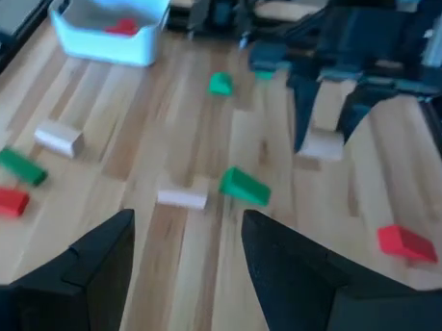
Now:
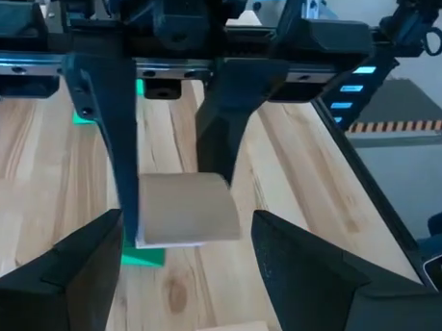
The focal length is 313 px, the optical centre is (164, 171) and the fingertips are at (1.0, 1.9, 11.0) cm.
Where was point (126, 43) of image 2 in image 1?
[315, 57]
